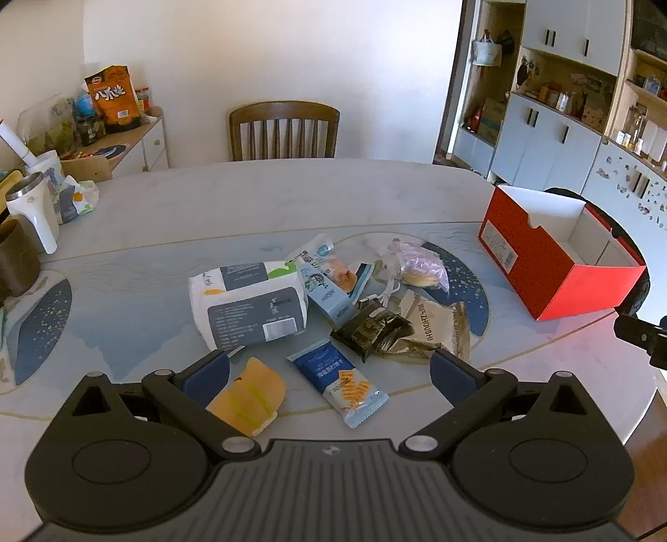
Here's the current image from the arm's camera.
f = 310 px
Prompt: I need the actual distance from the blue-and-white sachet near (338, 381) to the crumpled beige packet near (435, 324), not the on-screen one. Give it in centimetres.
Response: Estimated: 11.8 centimetres.

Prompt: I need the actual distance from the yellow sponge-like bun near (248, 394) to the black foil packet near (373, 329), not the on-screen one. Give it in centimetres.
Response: Estimated: 14.1 centimetres.

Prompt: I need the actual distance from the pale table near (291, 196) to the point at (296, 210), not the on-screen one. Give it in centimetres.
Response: Estimated: 5.5 centimetres.

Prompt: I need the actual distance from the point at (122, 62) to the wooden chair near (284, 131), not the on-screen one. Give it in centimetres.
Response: Estimated: 78.9 centimetres.

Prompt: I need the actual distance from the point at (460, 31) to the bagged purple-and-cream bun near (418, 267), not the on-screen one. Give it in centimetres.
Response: Estimated: 327.2 centimetres.

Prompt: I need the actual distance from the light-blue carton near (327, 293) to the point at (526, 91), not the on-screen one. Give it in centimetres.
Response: Estimated: 283.9 centimetres.

